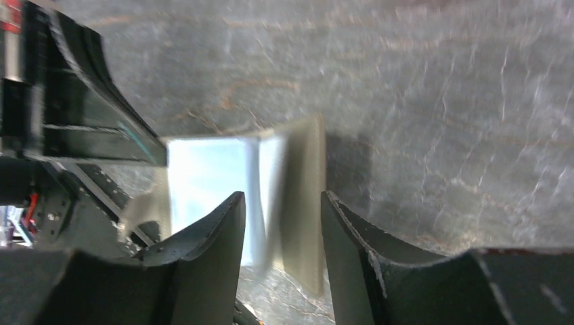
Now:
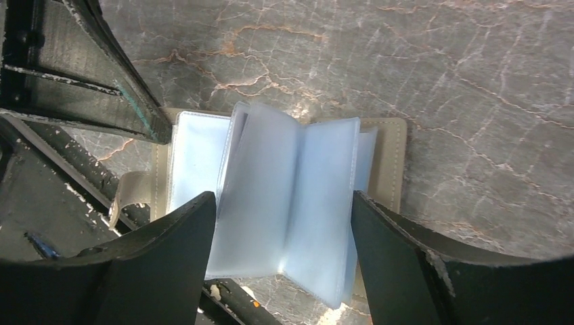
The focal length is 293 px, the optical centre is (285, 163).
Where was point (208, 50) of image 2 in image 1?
[210, 106]
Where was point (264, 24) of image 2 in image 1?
[250, 81]
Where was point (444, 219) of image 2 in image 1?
[409, 233]
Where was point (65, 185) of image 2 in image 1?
[111, 222]
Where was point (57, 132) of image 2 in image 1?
[108, 181]
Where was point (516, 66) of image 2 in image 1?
[454, 90]
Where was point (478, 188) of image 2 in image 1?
[436, 203]
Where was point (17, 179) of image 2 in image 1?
[80, 220]
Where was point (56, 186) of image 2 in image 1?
[106, 224]
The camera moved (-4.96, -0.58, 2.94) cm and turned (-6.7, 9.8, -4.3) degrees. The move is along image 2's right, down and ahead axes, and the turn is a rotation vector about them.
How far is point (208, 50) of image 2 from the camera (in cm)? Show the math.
In image 1: (210, 106)
Lens distortion: small
Without the rotation = (210, 106) rotated by (6.7, -9.8, 4.3) degrees = (156, 57)
Shift in x = 156 - 208 = -52 px
Pixels from centre = 156 - 285 = -129 px
Depth = (focal length * move right - pixels from centre * move ahead) / shift = (293 * (-4.96) - (-129) * 2.94) / (-52) = (-1453.28 - (-379.26)) / (-52) = -1074.02 / (-52) = 20.7 cm
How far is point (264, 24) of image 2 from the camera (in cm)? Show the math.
In image 1: (250, 81)
Lens distortion: small
Without the rotation = (250, 81) rotated by (6.7, -9.8, 4.3) degrees = (203, 34)
Shift in x = 203 - 264 = -61 px
Pixels from centre = 203 - 285 = -82 px
Depth = (focal length * move right - pixels from centre * move ahead) / shift = (293 * (-4.96) - (-82) * 2.94) / (-61) = (-1453.28 - (-241.08)) / (-61) = -1212.2 / (-61) = 19.9 cm
